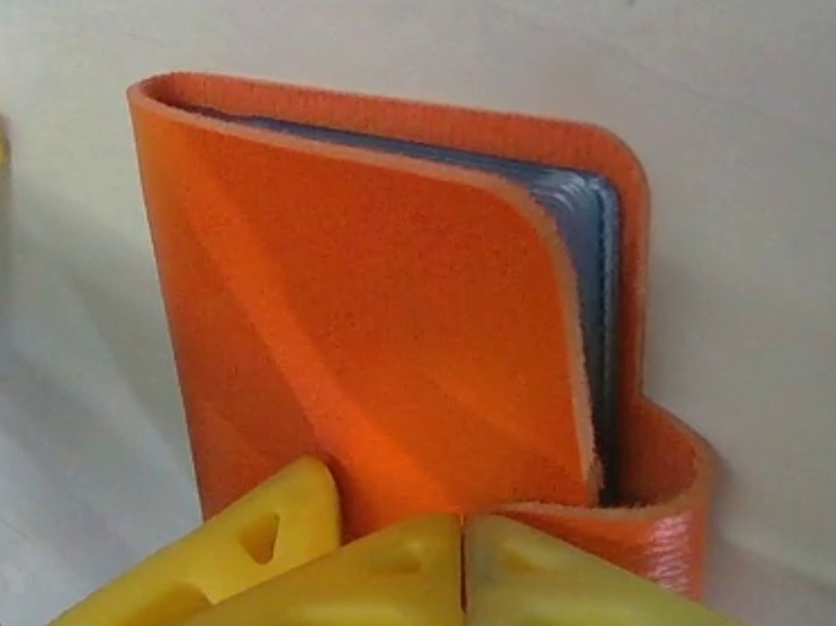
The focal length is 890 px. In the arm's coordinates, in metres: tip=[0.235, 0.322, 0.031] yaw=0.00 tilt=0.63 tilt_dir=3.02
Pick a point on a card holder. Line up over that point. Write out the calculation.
Card holder: at (376, 297)
Where the gripper would land: (553, 469)
Offset right in the picture: about -0.014 m
Offset up in the picture: about 0.025 m
Picture right, in the arm's axes = (cos(yaw), sin(yaw)) = (cos(0.00), sin(0.00)) = (1.000, 0.000)
Picture up, in the arm's axes = (-sin(yaw), cos(yaw)) = (0.000, 1.000)
Move = offset right * picture right + offset up * picture up = -0.014 * (1.000, 0.000) + 0.025 * (0.000, 1.000) = (-0.014, 0.025) m
Target = tip + move = (0.235, 0.322) + (-0.014, 0.025) = (0.221, 0.347) m
Distance to move = sqrt((-0.014)^2 + 0.025^2) = 0.029 m
Lined up before the move (within 0.02 m)? 0.029 >= 0.02, so no
